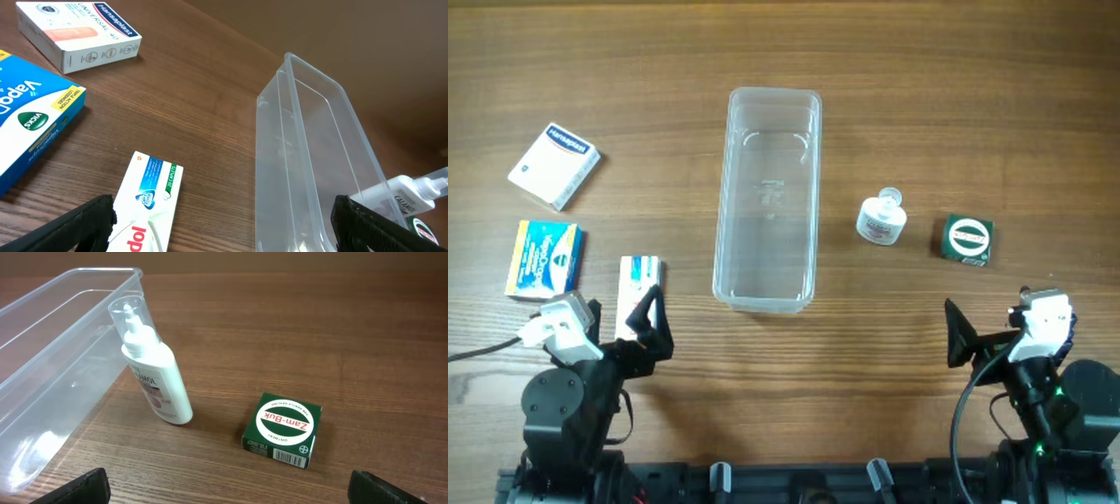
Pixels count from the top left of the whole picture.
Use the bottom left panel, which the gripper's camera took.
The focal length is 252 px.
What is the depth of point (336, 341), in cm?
37.0
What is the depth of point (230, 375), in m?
0.339
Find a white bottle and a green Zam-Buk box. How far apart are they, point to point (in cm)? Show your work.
White bottle: pixel (157, 368), depth ~ 22.0 cm
Green Zam-Buk box: pixel (285, 430), depth ~ 24.2 cm
Difference in the image plane ~ 13.0 cm
Depth difference = 24.2 - 22.0 = 2.2 cm
Total distance = sqrt(difference in the image plane**2 + depth difference**2) = sqrt(13.0**2 + 2.2**2) = 13.2 cm
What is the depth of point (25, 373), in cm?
22.0
